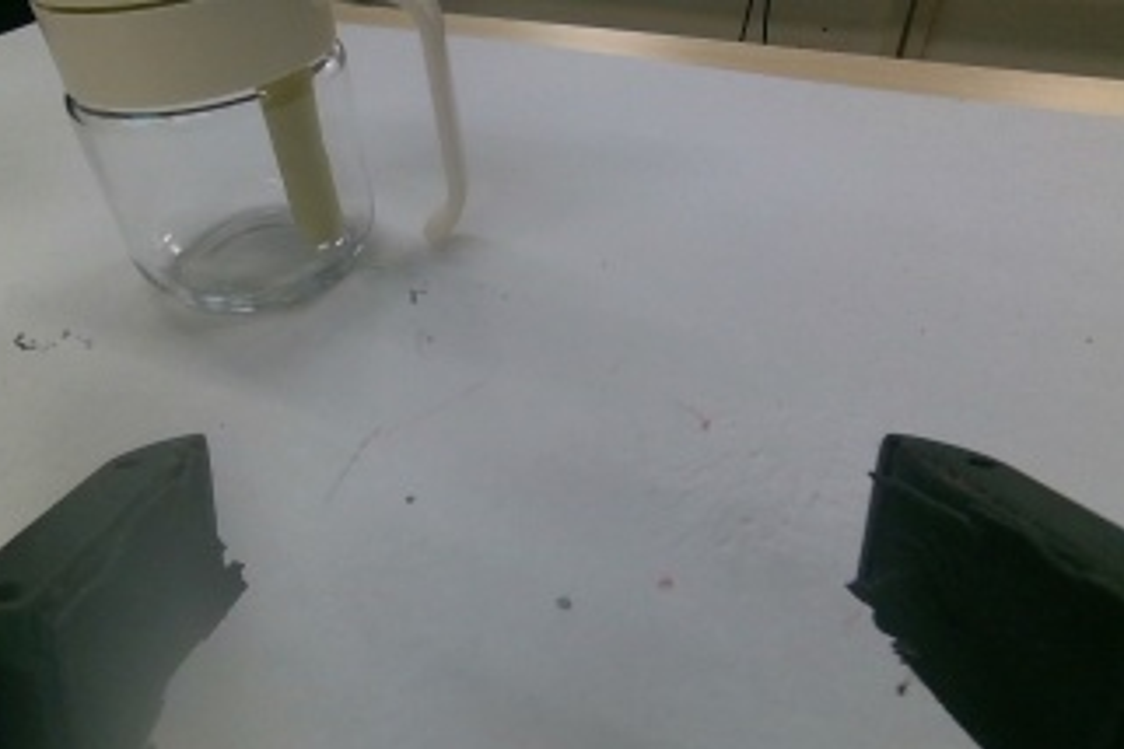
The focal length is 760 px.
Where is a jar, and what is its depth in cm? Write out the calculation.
Location: (222, 173)
Endpoints: (92, 166), (350, 119)
Apparent size = √((350 − 92)² + (166 − 119)²) = 262 px
Actual size ≈ 7.8 cm
Depth = focal length × actual size / apparent size = 760 × 7.8 / 262 = 22.6 cm
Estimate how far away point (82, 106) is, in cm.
20.8
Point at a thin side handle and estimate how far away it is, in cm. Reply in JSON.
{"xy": [446, 110], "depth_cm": 23.7}
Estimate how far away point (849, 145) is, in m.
0.304
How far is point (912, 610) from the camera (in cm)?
8.5
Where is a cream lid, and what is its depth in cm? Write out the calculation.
Location: (187, 40)
Endpoints: (54, 56), (320, 56)
Apparent size = 320 − 54 = 266 px
Actual size ≈ 6.9 cm
Depth = focal length × actual size / apparent size = 760 × 6.9 / 266 = 19.7 cm
